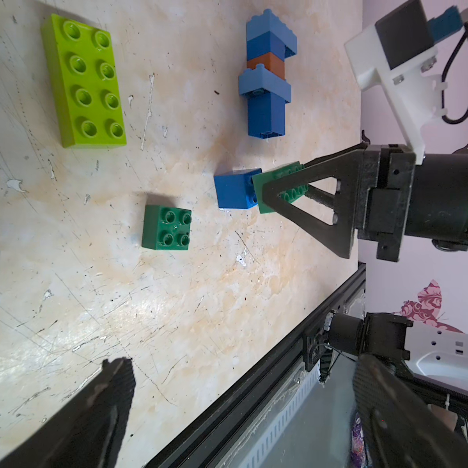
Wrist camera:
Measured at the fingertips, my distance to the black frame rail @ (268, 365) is 298 millimeters.
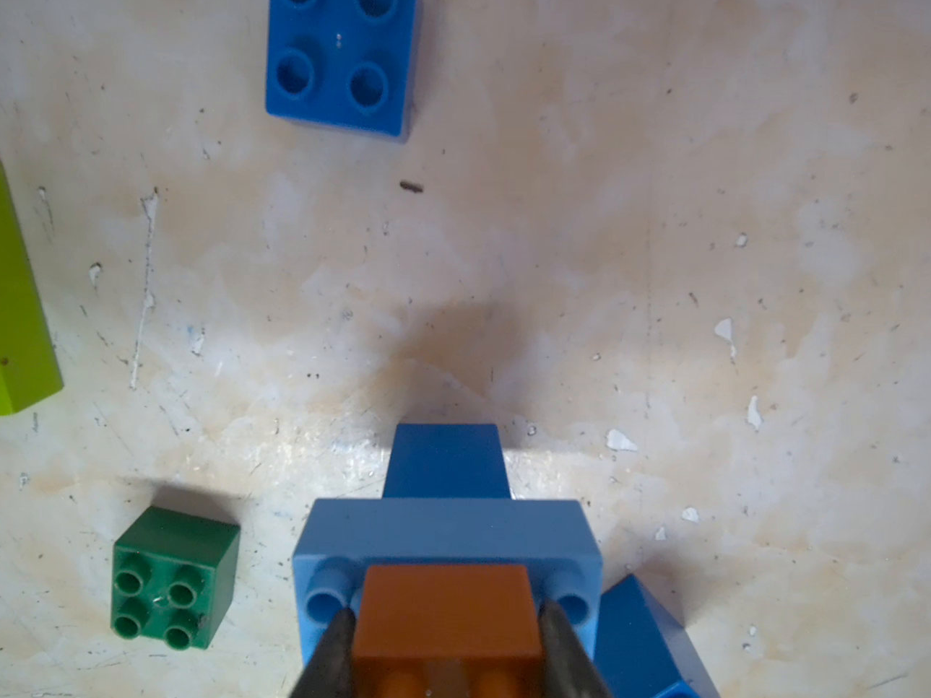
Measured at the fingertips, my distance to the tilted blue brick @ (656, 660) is 82 millimeters.
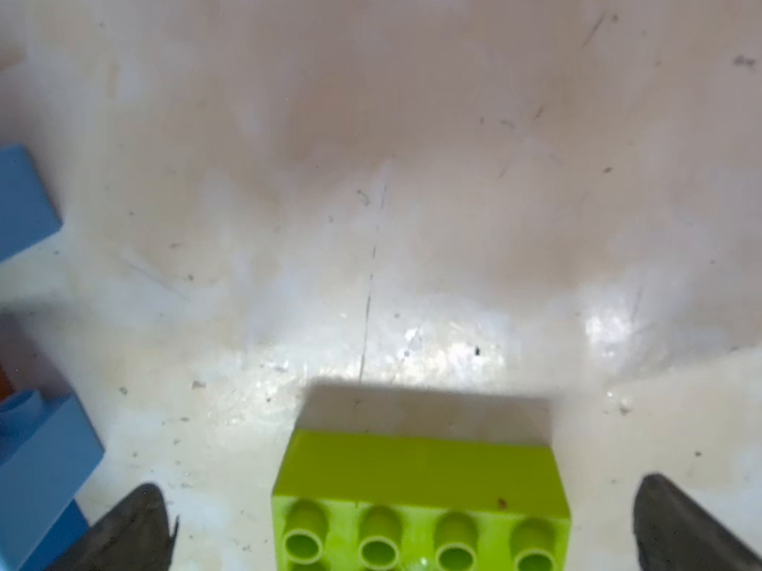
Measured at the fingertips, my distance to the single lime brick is 17 millimeters.
